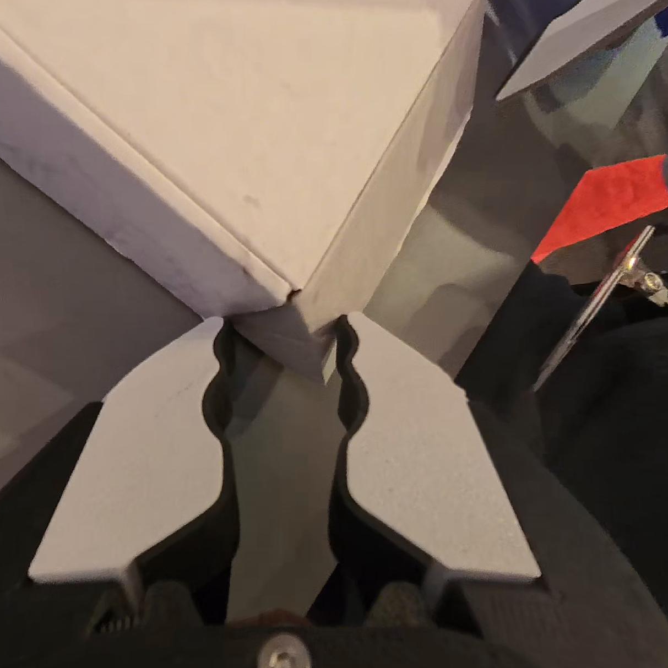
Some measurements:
Seen from the camera, the surface at (140, 16) lies at a depth of 93 millimetres.
Looking at the surface at (499, 275) and the closed white mailer box at pixel (193, 56), the one further back is the surface at (499, 275).
The range from the camera to the surface at (139, 117) is 91 millimetres.
The distance between the lens and the surface at (623, 433) is 215 millimetres.
The Euclidean distance from the surface at (140, 16) to the closed white mailer box at pixel (193, 56) measures 12 millimetres.
The camera's distance to the surface at (567, 79) is greater than its distance to the surface at (597, 294) by 93 millimetres.
The range from the camera to the surface at (66, 539) is 60 millimetres.
